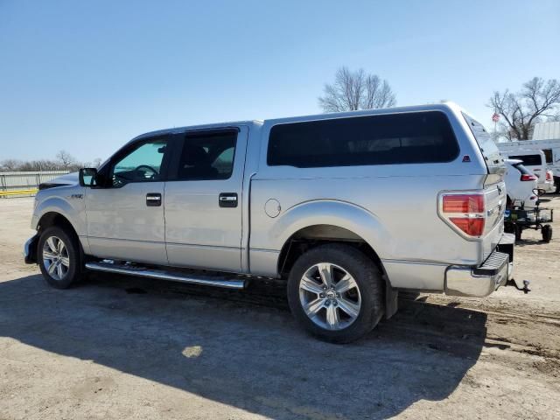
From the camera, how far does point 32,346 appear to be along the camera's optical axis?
13.3ft

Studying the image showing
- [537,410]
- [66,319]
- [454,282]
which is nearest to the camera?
[537,410]

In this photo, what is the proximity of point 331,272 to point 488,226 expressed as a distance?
1393 millimetres

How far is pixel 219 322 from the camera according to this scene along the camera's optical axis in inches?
182

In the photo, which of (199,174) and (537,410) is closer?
(537,410)

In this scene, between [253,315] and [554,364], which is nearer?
[554,364]

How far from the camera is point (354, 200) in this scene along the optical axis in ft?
12.5

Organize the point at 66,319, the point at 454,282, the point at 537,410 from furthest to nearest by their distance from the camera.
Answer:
the point at 66,319, the point at 454,282, the point at 537,410

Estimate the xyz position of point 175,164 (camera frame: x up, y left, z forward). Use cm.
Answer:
(52, 120, 500)

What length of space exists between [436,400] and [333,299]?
49.0 inches

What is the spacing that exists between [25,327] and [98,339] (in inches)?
38.2

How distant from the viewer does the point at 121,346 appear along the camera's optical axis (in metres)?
4.04

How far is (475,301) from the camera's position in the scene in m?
5.18

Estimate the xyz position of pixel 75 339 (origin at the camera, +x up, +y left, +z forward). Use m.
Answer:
(-1.25, 1.97, 4.21)

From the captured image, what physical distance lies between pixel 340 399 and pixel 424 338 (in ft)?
4.60

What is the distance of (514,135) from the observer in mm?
67500

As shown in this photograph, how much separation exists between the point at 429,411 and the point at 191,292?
142 inches

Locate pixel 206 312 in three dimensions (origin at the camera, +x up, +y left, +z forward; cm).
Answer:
(-117, 84, 496)

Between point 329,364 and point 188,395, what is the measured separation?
3.80ft

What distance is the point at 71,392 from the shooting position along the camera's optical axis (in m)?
3.21

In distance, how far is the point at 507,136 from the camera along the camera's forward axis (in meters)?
68.1

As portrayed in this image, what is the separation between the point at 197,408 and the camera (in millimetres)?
2961

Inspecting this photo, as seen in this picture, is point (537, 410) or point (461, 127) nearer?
point (537, 410)
